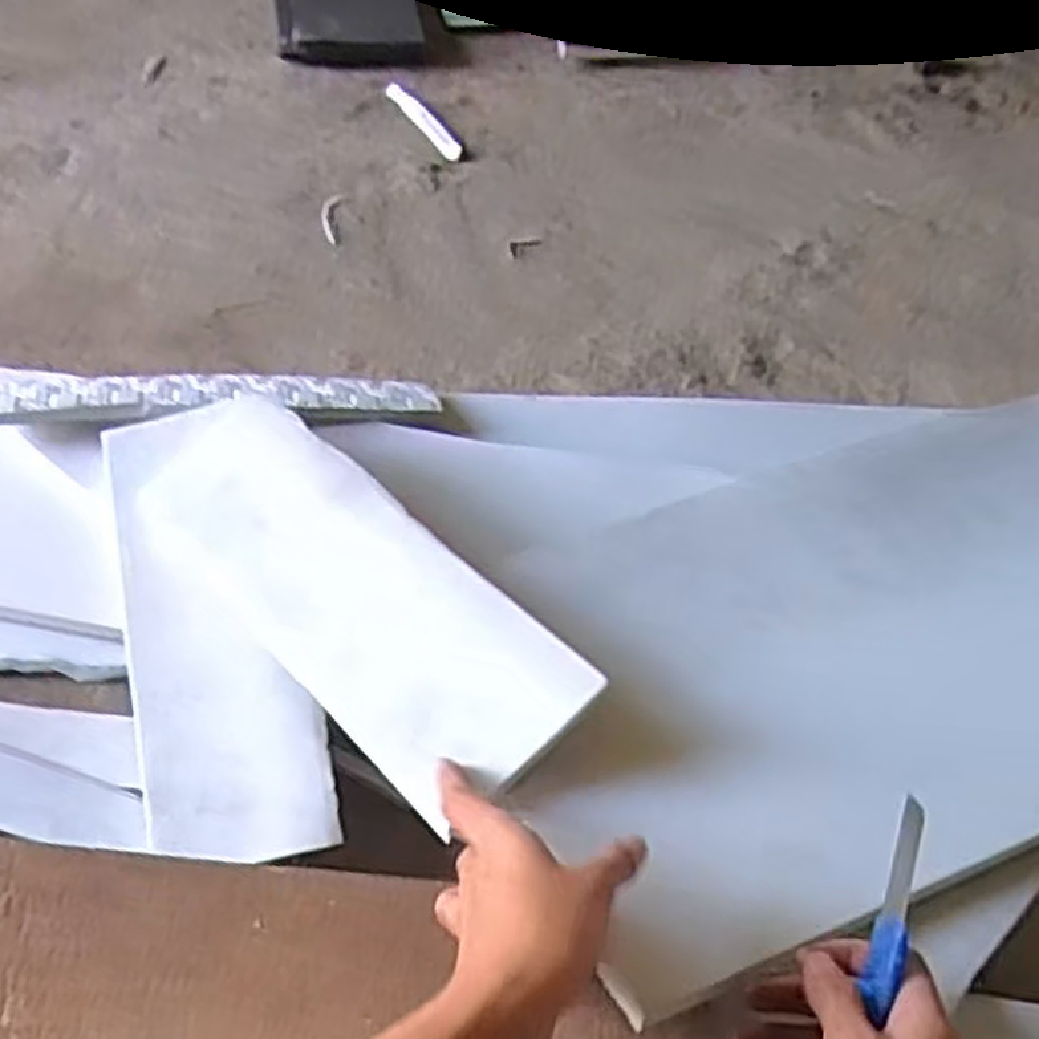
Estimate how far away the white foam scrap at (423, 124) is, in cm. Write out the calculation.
Edge pixels: (390, 82), (461, 160)
Actual size ≈ 9.1 cm
Size in the image = sqrt((461 - 390)^2 + (160 - 82)^2) = 105 px
Focal length ≈ 1040 px
Depth = focal length * actual size / size in the image = 1040 * 9.1 / 105 = 90.1 cm
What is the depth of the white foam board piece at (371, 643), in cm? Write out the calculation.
Edge pixels: (199, 410), (540, 751)
Actual size ≈ 25.8 cm
Size in the image = sqrt((540 - 199)^2 + (751 - 410)^2) = 482 px
Depth = focal length * actual size / size in the image = 1040 * 25.8 / 482 = 55.7 cm
